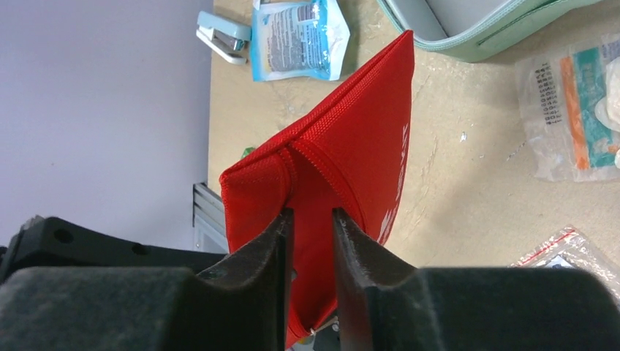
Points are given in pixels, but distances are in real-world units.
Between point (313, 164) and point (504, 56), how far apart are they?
0.21 meters

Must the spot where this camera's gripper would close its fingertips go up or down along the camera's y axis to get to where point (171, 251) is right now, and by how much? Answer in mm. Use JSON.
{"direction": "down", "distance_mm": 22}

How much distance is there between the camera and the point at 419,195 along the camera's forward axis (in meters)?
0.32

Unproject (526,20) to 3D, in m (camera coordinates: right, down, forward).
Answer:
(0.126, -0.097, 0.189)

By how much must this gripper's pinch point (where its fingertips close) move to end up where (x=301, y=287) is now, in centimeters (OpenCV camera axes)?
(-0.7, 4.8, 3.9)

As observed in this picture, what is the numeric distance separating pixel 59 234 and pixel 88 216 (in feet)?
1.41

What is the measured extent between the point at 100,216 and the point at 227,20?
365 millimetres

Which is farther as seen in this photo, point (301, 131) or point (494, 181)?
point (494, 181)

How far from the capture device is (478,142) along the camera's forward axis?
0.27 meters

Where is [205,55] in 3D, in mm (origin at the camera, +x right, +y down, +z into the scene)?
(-183, -208, 524)

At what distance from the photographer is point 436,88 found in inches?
11.23

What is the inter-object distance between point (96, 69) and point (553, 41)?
0.51 m

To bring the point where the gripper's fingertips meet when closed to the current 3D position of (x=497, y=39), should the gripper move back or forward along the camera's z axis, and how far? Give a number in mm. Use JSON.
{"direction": "forward", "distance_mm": 60}

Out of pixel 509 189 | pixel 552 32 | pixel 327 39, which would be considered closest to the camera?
pixel 552 32

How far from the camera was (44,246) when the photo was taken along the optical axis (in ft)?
0.42

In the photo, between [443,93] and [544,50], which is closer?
[544,50]

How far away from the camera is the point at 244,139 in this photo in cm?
49.2

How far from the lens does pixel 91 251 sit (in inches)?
5.56

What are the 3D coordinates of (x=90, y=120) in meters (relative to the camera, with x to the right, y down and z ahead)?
(-0.318, -0.085, 0.443)

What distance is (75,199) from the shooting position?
18.44 inches

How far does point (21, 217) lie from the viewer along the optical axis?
427mm

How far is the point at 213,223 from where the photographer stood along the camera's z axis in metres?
0.60

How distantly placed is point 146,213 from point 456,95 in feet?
1.74

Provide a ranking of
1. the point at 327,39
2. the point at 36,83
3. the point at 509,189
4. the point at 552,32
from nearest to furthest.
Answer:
the point at 552,32 → the point at 509,189 → the point at 327,39 → the point at 36,83

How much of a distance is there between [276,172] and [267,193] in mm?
11

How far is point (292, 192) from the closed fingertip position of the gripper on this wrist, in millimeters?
17
